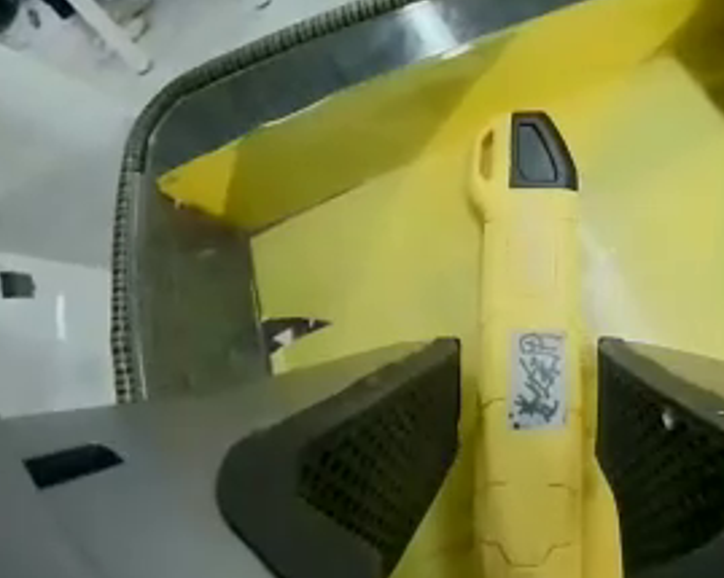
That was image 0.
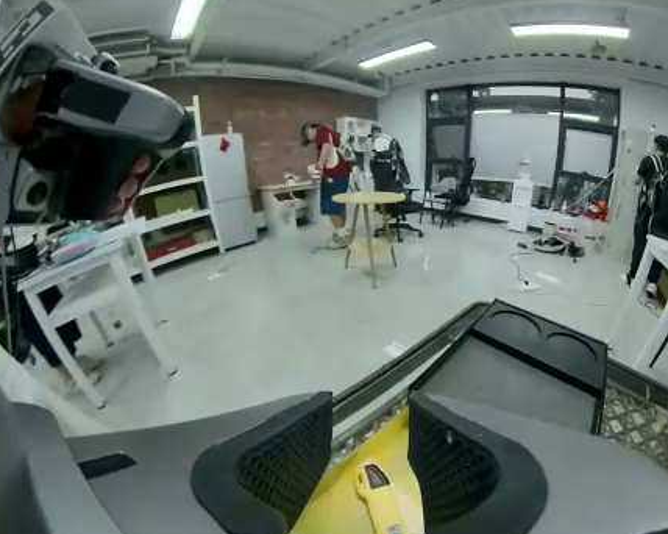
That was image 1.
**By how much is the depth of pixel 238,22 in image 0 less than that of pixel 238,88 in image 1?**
183cm

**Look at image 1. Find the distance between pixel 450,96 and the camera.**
362cm

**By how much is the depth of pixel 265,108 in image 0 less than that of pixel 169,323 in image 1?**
146cm

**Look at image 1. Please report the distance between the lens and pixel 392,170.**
284cm

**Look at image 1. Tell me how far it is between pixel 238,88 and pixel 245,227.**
218cm

